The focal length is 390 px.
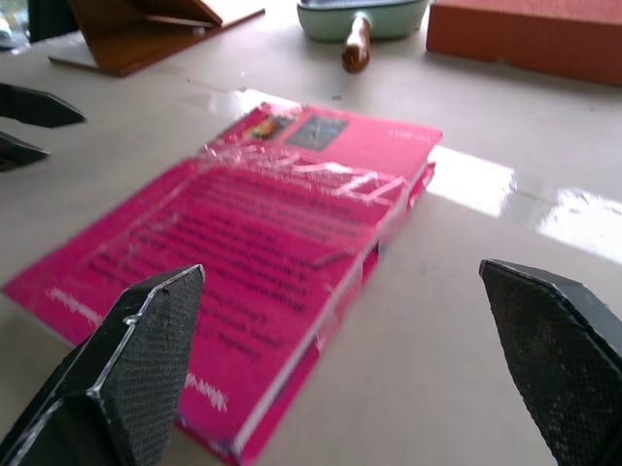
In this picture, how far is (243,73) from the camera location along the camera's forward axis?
0.42 m

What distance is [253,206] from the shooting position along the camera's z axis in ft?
0.66

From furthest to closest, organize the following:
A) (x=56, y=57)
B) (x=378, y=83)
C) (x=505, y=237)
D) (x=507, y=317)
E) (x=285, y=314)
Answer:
1. (x=56, y=57)
2. (x=378, y=83)
3. (x=505, y=237)
4. (x=285, y=314)
5. (x=507, y=317)

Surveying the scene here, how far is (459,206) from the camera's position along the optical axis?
0.23m

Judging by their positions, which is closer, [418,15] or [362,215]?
[362,215]

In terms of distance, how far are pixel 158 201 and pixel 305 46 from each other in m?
0.34

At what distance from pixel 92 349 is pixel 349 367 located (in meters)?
0.12

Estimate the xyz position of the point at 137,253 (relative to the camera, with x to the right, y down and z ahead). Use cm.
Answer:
(-8.2, 1.0, 18.5)

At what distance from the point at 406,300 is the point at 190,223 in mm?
115

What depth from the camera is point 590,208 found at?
8.68 inches

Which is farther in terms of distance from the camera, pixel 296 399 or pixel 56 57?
pixel 56 57

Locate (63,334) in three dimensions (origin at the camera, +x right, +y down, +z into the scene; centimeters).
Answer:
(-9.8, 4.1, 15.3)

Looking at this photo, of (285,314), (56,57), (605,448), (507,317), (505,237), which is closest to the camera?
(605,448)

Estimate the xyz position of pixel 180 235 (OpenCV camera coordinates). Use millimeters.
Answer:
(-63, 1, 191)

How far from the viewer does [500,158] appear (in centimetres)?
26.2

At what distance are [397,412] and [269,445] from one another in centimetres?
5.0

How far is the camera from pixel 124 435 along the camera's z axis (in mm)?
60

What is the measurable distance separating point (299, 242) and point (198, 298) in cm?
8.2

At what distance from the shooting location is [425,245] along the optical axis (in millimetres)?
210

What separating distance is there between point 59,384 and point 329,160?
187 mm

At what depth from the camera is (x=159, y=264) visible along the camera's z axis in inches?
6.97

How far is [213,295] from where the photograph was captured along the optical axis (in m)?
0.16

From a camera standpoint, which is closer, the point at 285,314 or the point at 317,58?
the point at 285,314
